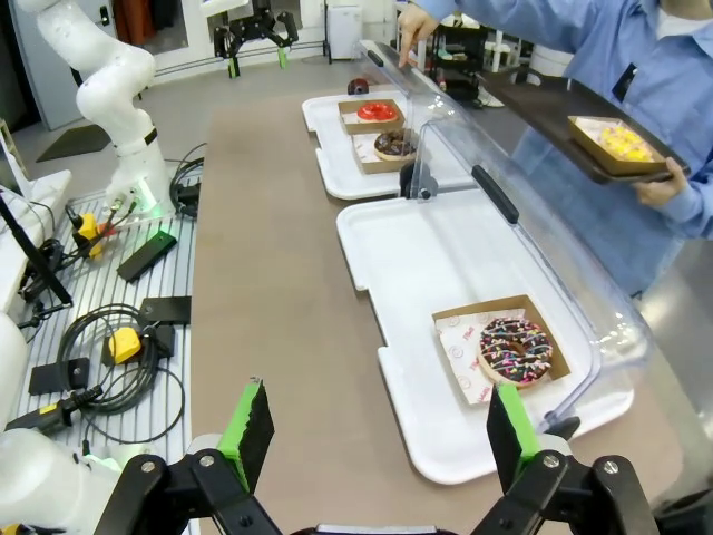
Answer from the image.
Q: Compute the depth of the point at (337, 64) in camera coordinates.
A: 350.7 centimeters
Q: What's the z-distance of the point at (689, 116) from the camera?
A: 43.2 centimeters
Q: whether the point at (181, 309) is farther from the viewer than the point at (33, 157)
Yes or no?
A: no
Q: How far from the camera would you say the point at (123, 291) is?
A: 77.1 centimeters
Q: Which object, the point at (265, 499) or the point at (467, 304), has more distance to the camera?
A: the point at (467, 304)
